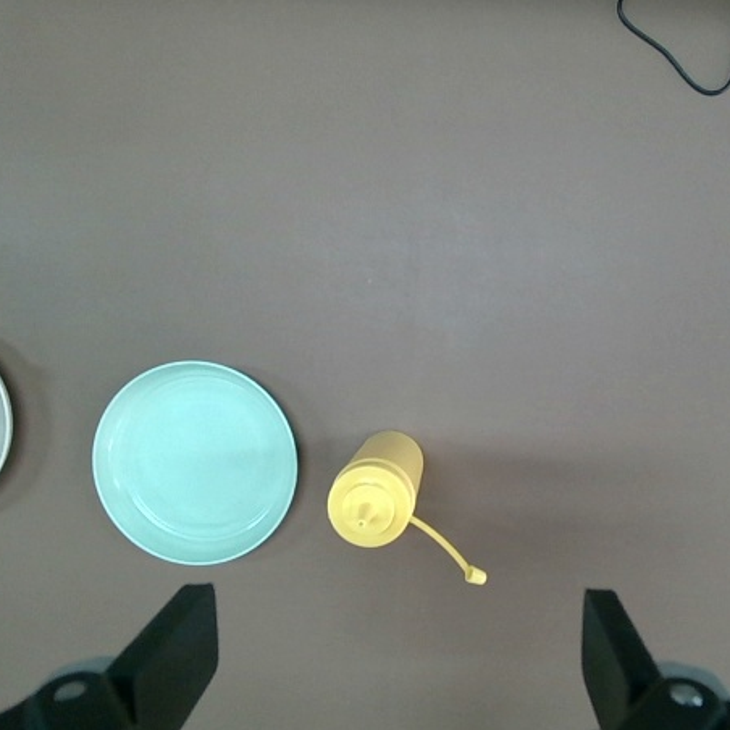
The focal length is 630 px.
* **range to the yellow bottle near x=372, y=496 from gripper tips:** 288 mm
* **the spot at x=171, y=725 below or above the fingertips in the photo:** below
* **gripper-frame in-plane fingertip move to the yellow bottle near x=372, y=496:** left by 40 mm, down by 58 mm
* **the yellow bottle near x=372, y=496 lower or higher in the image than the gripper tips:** higher
